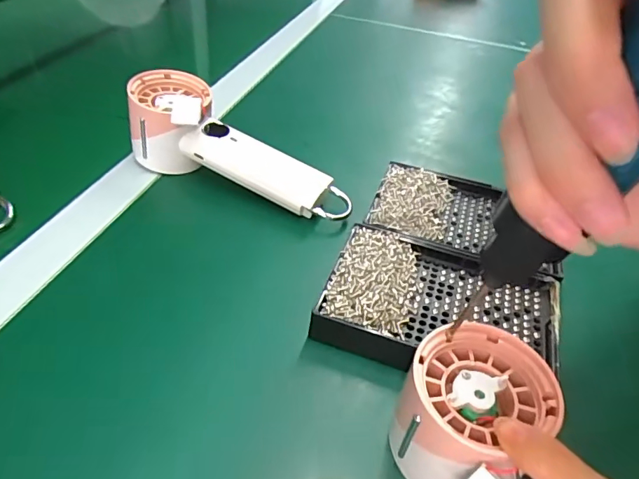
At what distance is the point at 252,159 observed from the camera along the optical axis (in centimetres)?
36.2

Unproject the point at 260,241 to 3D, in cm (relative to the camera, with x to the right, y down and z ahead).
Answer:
(-4.4, 0.1, 35.1)

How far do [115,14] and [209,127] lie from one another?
99.2cm

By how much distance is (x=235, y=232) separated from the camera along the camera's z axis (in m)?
0.347

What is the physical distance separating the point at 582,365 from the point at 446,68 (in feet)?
1.542

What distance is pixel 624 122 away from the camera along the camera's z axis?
0.117 metres

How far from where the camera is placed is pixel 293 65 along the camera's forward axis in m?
0.577

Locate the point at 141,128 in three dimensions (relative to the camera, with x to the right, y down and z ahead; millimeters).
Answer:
(-136, -85, 362)

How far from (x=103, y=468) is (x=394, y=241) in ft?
0.769

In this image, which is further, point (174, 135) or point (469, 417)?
point (174, 135)

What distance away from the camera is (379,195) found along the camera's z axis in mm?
354

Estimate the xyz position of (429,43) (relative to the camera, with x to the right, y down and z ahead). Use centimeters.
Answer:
(16.3, -29.0, 69.7)

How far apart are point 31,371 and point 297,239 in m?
0.193

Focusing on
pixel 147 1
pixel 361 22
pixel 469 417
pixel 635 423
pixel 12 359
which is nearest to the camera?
pixel 469 417

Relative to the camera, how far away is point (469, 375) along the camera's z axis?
21.5 cm

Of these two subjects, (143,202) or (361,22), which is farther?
(361,22)

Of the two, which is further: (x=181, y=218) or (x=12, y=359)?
(x=181, y=218)

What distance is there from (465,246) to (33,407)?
29.9 centimetres

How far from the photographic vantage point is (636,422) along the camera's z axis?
0.257 metres

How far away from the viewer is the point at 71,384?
304 millimetres

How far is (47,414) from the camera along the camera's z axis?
0.963ft

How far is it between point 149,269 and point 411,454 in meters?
0.215

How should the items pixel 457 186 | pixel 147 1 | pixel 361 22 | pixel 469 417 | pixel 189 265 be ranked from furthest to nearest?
1. pixel 147 1
2. pixel 361 22
3. pixel 457 186
4. pixel 189 265
5. pixel 469 417
